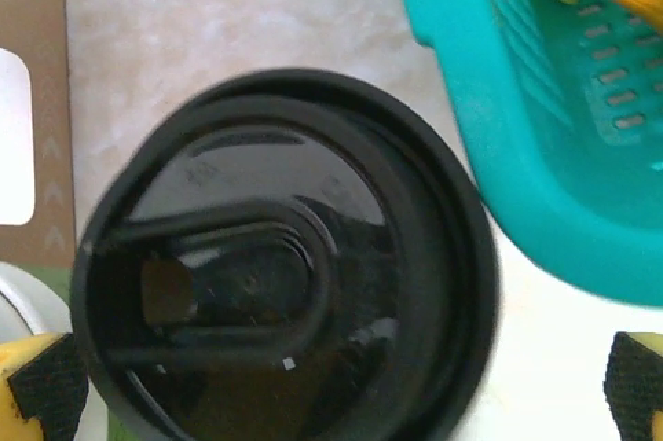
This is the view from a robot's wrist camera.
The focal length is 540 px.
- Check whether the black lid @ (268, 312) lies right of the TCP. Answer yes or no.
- No.
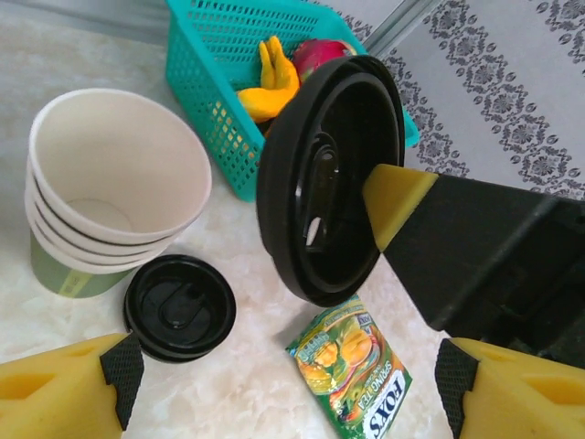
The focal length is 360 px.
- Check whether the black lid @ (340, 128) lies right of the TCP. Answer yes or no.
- Yes.
